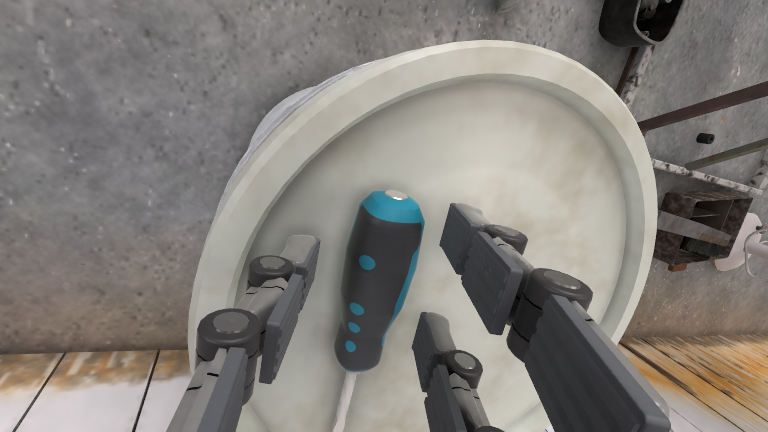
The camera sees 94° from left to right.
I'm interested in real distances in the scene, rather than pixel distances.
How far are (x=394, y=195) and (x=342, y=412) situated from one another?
0.430ft

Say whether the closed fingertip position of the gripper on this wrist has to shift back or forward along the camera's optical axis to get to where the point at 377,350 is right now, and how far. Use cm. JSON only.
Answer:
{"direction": "forward", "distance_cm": 3.3}

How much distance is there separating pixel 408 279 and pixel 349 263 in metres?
0.027

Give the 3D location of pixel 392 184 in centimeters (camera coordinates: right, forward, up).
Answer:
(0.4, 17.8, 1.5)

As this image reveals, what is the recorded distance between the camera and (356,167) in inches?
6.64

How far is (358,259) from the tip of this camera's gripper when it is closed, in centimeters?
1.6

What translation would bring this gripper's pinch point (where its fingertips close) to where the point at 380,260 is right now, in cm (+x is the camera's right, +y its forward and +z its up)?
(0.2, 0.5, 1.1)

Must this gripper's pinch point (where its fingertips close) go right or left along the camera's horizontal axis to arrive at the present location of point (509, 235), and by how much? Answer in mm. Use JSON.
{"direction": "right", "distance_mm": 45}

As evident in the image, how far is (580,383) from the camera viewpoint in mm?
64

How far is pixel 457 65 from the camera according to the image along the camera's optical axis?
0.158m

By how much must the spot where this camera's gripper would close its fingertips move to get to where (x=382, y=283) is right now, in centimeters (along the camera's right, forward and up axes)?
(0.3, 1.0, 0.1)

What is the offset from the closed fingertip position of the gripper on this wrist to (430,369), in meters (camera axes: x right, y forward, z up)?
(0.022, 0.000, -0.031)

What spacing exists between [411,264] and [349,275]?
28 millimetres

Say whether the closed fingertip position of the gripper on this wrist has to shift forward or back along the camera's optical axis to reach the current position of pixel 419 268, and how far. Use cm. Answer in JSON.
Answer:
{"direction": "forward", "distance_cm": 5.6}

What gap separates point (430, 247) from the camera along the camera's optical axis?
0.197 meters

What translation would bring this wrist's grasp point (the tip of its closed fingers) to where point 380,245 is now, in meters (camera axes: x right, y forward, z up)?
(0.002, 0.003, 0.018)

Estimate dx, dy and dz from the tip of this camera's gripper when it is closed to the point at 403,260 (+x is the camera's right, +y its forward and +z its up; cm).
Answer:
(1.2, 0.8, 1.1)

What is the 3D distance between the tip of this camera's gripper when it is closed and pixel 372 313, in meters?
0.021

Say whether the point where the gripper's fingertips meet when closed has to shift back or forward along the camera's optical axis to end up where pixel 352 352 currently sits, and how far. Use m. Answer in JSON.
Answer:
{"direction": "forward", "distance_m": 0.029}

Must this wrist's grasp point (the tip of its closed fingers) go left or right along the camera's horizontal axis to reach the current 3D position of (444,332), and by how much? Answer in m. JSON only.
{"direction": "right", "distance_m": 0.030}
